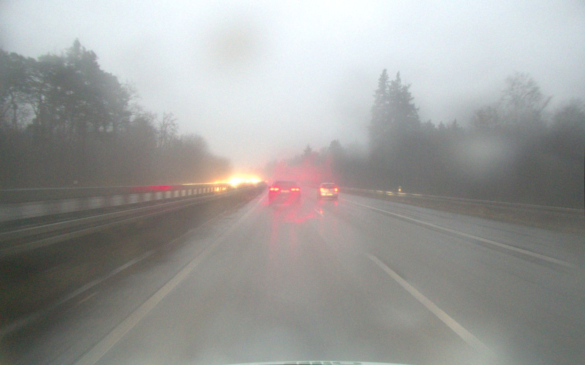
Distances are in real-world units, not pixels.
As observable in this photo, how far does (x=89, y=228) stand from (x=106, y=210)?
7.55ft

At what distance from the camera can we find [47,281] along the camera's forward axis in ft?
21.9

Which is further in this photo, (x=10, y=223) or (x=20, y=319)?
(x=10, y=223)

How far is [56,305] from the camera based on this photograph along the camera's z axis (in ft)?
18.2

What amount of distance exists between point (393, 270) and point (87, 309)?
5.03m

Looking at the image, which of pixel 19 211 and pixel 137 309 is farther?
pixel 19 211

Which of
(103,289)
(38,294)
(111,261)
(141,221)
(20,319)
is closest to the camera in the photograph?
(20,319)

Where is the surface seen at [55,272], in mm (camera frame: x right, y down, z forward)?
(-3625, 1334, 7375)

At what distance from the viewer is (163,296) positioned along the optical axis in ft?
21.1

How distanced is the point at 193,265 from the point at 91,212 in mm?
2679

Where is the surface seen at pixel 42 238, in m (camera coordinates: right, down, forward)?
(-3.68, 0.82, 7.10)

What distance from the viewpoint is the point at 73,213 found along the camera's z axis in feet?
32.6

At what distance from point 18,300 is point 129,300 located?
1575 millimetres

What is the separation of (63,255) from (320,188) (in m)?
34.1

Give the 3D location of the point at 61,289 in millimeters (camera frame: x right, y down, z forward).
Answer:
(-2816, 1250, 5863)

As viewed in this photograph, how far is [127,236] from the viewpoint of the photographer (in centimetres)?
1081

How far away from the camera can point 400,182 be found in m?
42.0

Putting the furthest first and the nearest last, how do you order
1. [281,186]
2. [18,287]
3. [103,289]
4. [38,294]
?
[281,186] → [103,289] → [18,287] → [38,294]

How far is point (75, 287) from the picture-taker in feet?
20.4

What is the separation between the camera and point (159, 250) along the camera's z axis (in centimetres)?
1048

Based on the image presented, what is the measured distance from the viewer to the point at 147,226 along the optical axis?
13.7 meters

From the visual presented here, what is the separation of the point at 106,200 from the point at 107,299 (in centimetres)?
494
